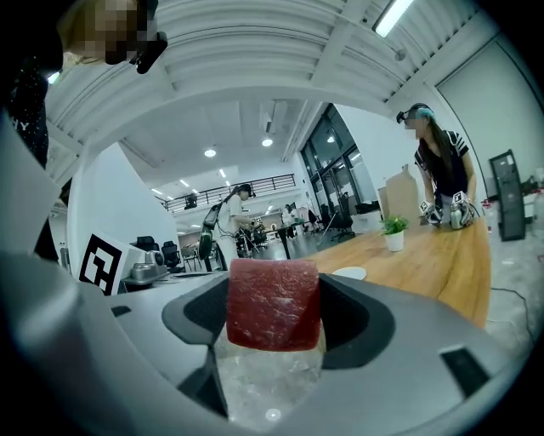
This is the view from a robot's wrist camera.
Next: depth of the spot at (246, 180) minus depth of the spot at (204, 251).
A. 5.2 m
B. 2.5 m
A. 5.2 m
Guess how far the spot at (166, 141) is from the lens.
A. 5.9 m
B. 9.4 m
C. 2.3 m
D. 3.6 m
D. 3.6 m
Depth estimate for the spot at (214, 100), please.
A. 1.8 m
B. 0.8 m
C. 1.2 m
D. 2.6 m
C. 1.2 m
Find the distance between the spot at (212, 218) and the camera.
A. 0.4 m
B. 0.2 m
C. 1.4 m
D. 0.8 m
C. 1.4 m
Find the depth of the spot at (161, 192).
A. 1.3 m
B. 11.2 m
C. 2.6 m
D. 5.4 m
D. 5.4 m
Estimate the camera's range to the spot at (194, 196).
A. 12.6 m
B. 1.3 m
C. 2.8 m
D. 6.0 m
D. 6.0 m
